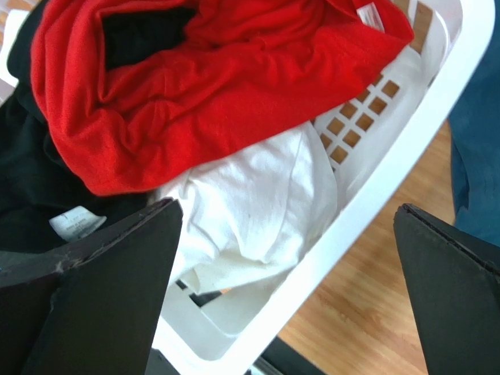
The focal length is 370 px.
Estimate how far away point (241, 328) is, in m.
0.266
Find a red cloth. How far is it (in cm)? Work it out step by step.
Location: (280, 56)
Edge pixels: (31, 79), (375, 79)
Size in the image = 375 - 31 = 344 px
Real size ≈ 24.2 cm
Depth = focal length * real size / size in the image = 370 * 24.2 / 344 = 26.0 cm
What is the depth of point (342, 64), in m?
0.289
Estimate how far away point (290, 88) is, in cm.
28.7
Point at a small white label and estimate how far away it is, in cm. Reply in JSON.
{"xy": [76, 224], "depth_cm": 24.8}
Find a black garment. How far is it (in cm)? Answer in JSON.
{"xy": [20, 186], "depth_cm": 24.1}
